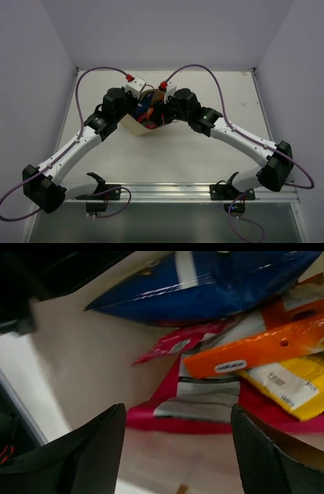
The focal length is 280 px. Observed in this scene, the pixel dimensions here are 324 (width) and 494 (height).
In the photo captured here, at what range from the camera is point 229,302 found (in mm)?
184

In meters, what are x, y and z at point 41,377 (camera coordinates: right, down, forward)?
(-0.202, 0.008, 0.484)

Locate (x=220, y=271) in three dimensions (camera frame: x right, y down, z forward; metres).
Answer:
(0.038, -0.065, 0.176)

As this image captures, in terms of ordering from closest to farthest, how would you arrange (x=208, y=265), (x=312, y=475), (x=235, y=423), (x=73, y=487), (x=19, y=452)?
(x=312, y=475) < (x=73, y=487) < (x=235, y=423) < (x=208, y=265) < (x=19, y=452)

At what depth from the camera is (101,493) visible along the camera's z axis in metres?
0.106

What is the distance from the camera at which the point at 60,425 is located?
453 millimetres

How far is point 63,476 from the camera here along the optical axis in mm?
74

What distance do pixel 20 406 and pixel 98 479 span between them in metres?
0.439

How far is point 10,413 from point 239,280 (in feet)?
1.443

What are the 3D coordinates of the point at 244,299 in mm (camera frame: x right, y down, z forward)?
(54, -48, 182)

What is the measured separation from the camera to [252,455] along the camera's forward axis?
0.340 ft

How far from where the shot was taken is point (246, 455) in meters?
0.113

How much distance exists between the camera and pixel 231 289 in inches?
7.05

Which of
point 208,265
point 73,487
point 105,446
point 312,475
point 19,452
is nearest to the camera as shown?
point 312,475

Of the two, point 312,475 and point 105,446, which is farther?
point 105,446

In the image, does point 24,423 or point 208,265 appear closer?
point 208,265

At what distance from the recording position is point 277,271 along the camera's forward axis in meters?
0.171

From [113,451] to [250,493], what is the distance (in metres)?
0.059

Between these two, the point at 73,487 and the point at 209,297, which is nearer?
the point at 73,487

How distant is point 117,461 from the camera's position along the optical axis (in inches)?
5.14

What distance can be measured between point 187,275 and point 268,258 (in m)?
0.052

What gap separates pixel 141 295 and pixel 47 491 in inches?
5.97
